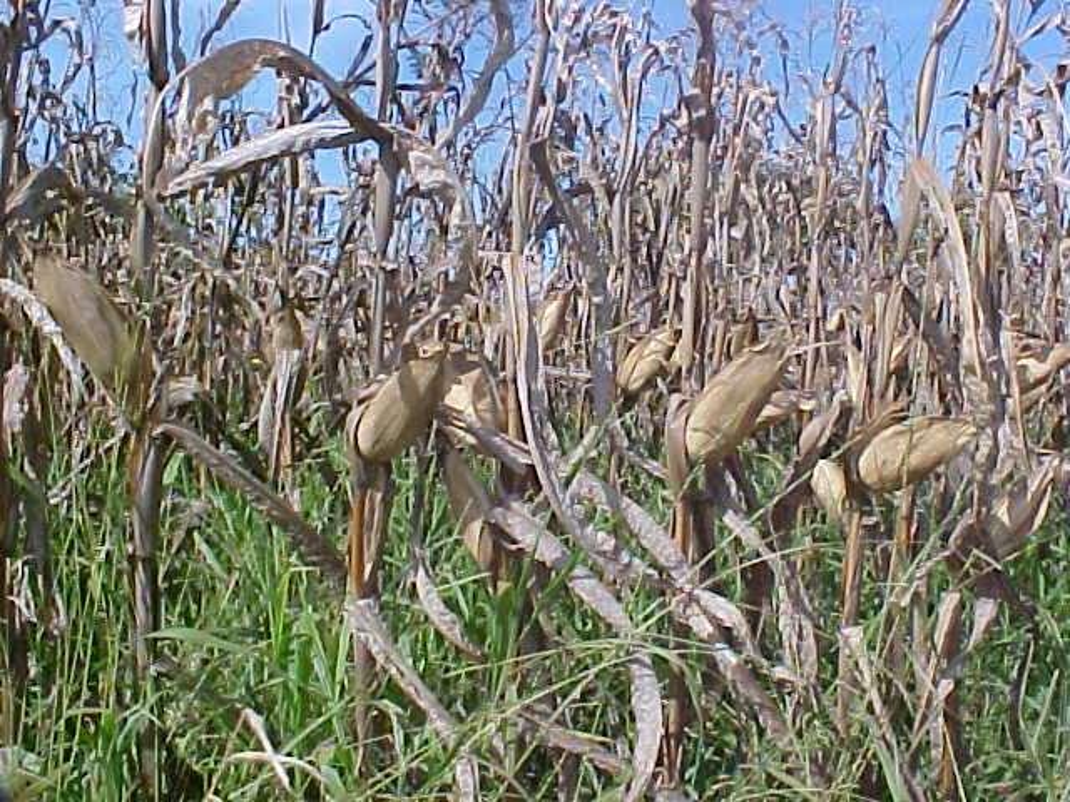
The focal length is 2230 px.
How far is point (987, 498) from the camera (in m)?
3.265
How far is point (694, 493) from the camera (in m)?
3.321
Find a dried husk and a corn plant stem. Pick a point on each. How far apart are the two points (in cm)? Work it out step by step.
Dried husk: pixel (96, 331), depth ≈ 299.1 cm
Corn plant stem: pixel (144, 583), depth ≈ 314.3 cm
Offset across the image ≈ 35.3 cm
Depth offset = 314.3 - 299.1 = 15.2 cm
Total distance = √(offset across the image² + depth offset²) = √(35.3² + 15.2²) = 38.4 cm
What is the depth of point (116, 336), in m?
2.990
